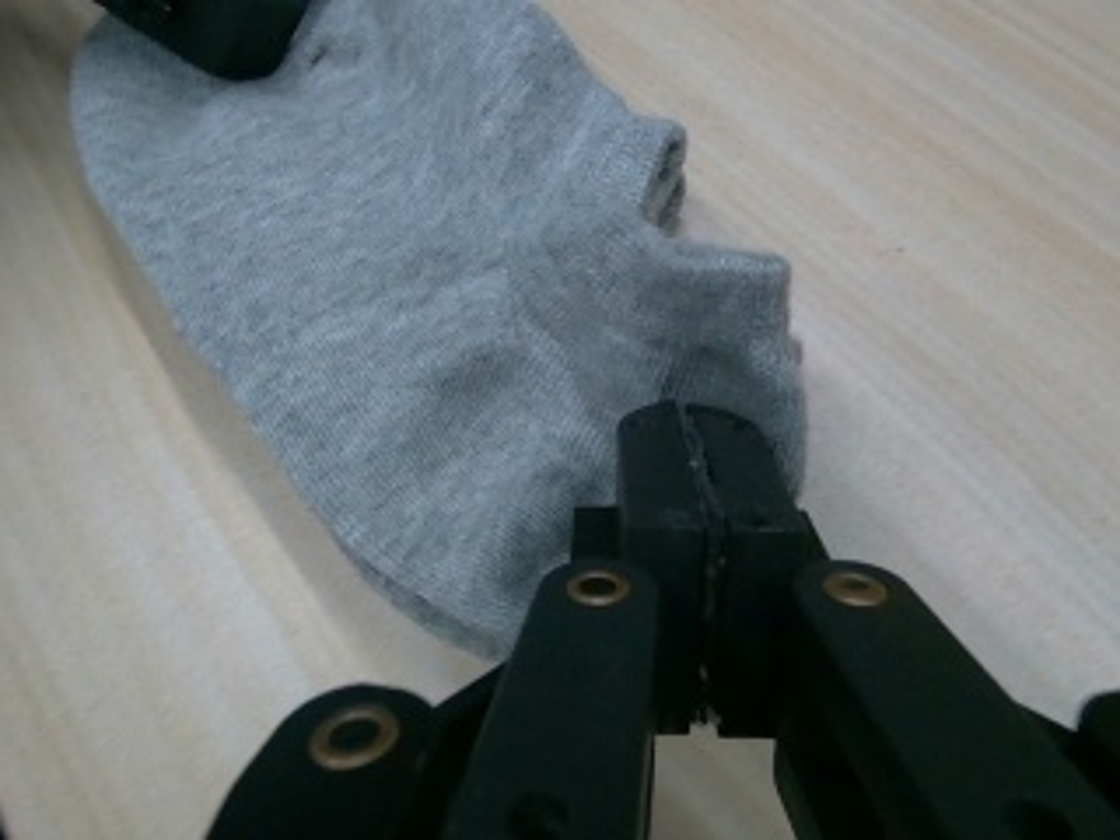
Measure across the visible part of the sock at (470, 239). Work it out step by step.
Actual span ≈ 7.9 cm
Edge pixels: (245, 412), (636, 112)
Apparent span = √((636 − 245)² + (412 − 112)²) = 493 px
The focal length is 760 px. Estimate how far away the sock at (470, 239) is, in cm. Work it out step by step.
Distance = focal length × actual span / apparent span = 760 × 7.9 / 493 = 12.2 cm
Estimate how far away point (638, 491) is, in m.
0.08
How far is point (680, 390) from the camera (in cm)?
10.2
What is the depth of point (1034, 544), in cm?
11.3
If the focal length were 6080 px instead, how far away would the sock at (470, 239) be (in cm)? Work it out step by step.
Distance = focal length × actual span / apparent span = 6080 × 7.9 / 493 = 97.4 cm
